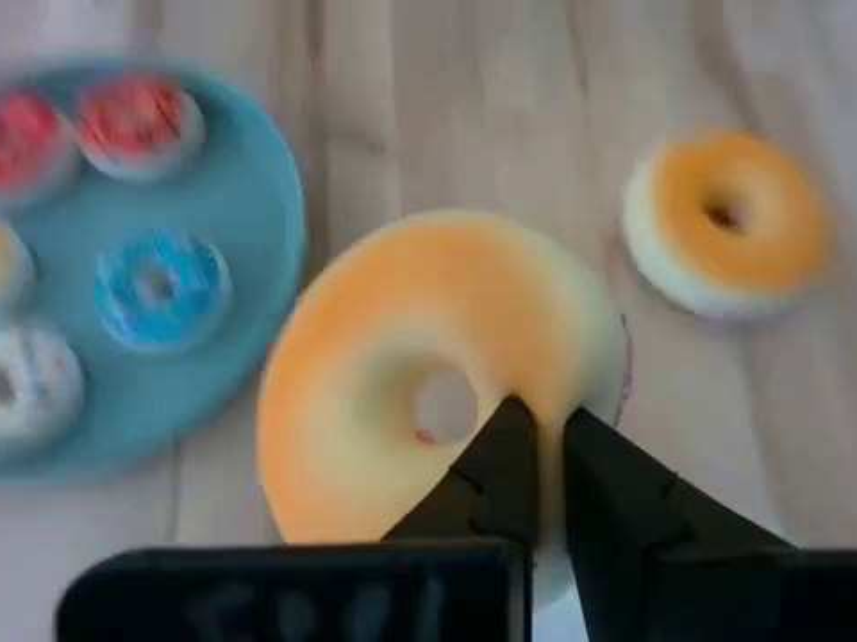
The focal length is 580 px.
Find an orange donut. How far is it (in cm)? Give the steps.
Position in the image: (722, 222)
Opposite edges: (629, 246), (817, 207)
Apparent size = sqrt((817 - 629)^2 + (246 - 207)^2) = 192 px
Actual size: about 7.4 cm
Depth = focal length * actual size / apparent size = 580 * 7.4 / 192 = 22.4 cm
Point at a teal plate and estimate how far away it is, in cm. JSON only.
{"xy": [231, 198], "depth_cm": 24.6}
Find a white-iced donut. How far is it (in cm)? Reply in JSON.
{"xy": [4, 386], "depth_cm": 20.1}
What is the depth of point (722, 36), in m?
0.294
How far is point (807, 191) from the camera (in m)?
0.228
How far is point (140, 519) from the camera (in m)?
0.205
